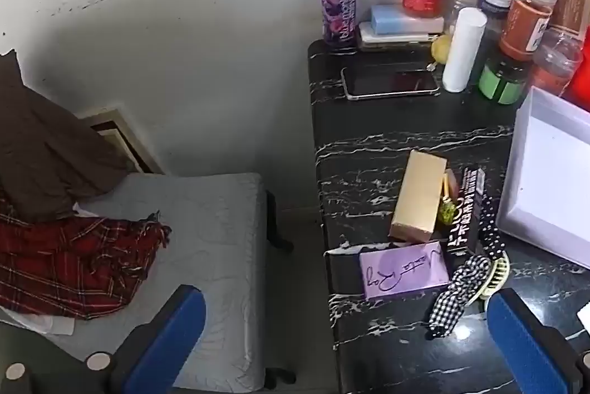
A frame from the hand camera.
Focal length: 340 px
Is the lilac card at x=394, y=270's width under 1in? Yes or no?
No

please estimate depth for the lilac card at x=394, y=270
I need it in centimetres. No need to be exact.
About 35cm

